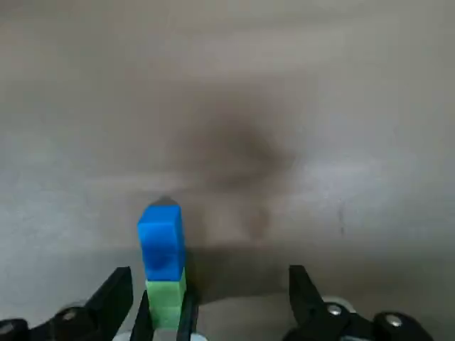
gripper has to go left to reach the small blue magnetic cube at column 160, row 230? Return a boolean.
true
